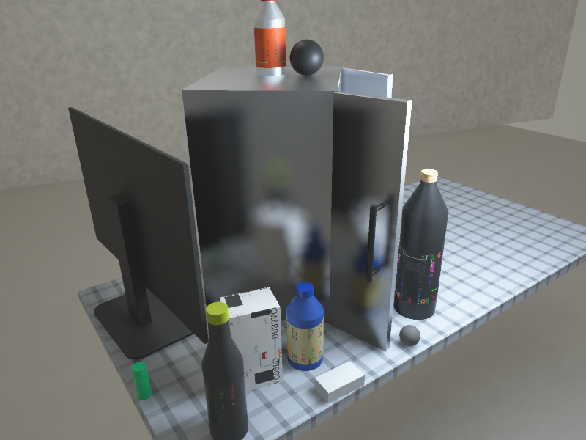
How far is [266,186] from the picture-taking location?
874 millimetres

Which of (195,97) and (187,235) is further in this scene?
(195,97)

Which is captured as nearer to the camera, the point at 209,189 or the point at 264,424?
the point at 264,424

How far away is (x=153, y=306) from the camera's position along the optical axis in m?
1.036

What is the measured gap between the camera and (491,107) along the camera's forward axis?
5.144 m

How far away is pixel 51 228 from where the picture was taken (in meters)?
3.094

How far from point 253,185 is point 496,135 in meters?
4.648

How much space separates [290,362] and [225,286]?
211mm

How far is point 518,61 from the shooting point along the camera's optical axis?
16.499ft

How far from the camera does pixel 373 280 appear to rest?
0.863m

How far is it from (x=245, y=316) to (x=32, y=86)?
11.581 feet

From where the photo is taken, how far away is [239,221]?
2.990ft

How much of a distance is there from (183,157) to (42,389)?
2.614 meters

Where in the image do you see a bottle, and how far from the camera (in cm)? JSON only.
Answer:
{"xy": [223, 378], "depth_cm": 67.0}

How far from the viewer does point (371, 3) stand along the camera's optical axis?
13.793ft

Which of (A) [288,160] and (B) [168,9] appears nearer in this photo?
(A) [288,160]

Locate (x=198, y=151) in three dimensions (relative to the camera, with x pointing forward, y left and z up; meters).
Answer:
(0.859, 0.170, 0.124)

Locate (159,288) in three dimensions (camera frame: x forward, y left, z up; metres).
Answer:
(0.892, 0.250, -0.128)
